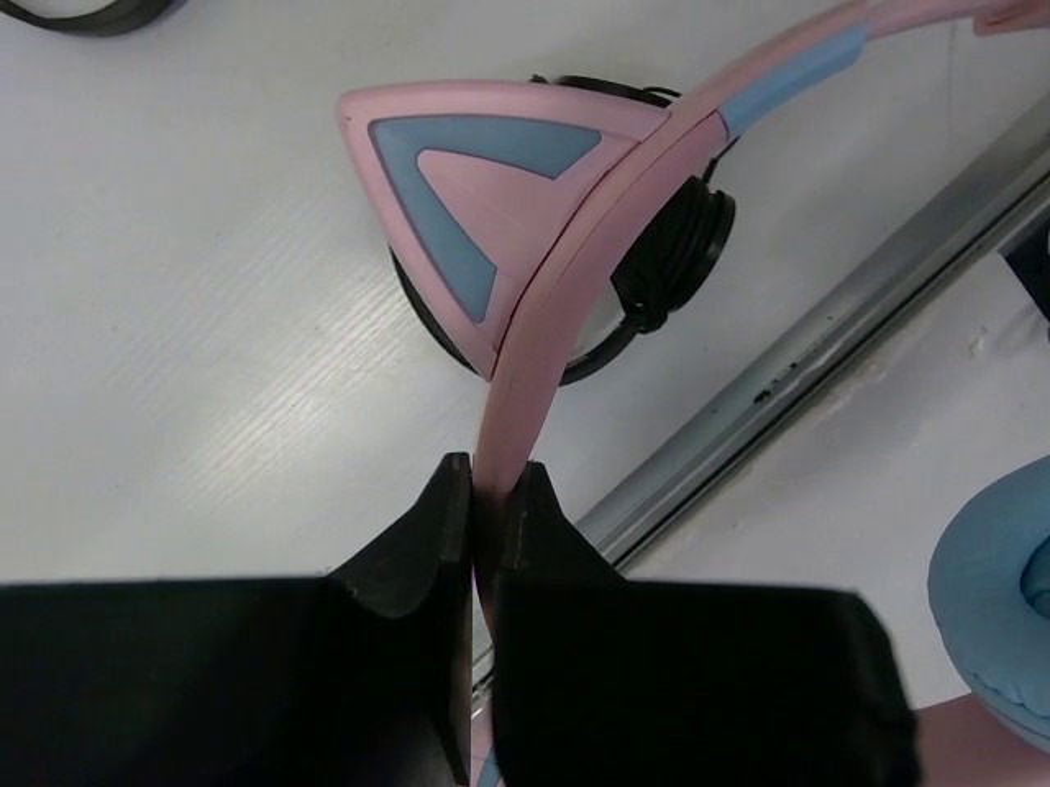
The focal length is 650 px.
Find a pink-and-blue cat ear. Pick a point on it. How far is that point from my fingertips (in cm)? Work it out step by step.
Where the fingertips would meet: at (498, 471), depth ≈ 14.9 cm
Pink-and-blue cat ear: at (476, 171), depth ≈ 10.8 cm
Forward = object depth - fingertip depth = 10.8 - 14.9 = -4.1 cm
Right of the fingertips ≈ -0.2 cm
Down from the fingertips ≈ -5.5 cm
Total distance = √(forward² + right² + down²) = √((-4.1)² + (-0.2)² + (-5.5)²) = 6.9 cm
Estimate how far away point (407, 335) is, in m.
0.362
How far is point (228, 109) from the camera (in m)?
0.335
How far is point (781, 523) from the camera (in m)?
0.393
